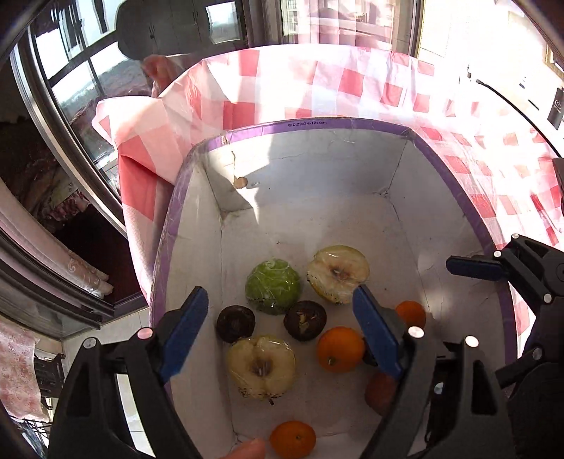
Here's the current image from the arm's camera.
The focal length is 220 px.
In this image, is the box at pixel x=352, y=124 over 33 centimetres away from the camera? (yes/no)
no

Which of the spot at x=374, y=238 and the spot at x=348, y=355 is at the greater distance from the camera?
Probably the spot at x=374, y=238.

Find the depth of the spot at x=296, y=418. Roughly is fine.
About 16 centimetres from the camera.

